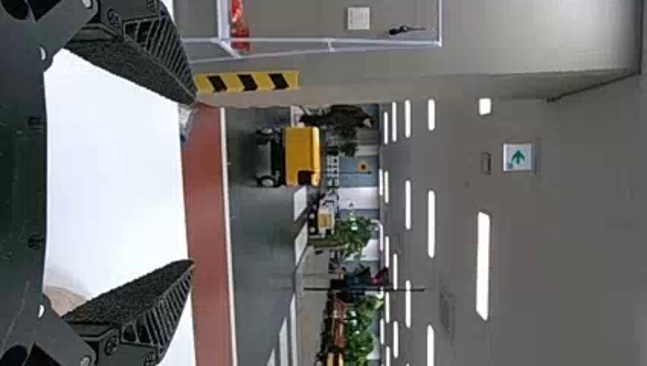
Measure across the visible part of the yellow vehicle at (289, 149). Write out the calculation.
True size ≈ 71.0 cm
Edges: (289, 127), (289, 185)
Size in the image = 185 − 127 = 58 px
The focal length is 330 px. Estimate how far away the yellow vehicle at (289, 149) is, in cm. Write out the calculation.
Depth = focal length × true size ÷ size in the image = 330 × 71.0 ÷ 58 = 404.0 cm
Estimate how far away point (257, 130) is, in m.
4.105
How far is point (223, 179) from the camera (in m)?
2.943
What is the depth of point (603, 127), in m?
2.049
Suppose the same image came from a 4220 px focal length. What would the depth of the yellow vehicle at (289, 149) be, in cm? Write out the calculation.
Depth = focal length × true size ÷ size in the image = 4220 × 71.0 ÷ 58 = 5165.9 cm
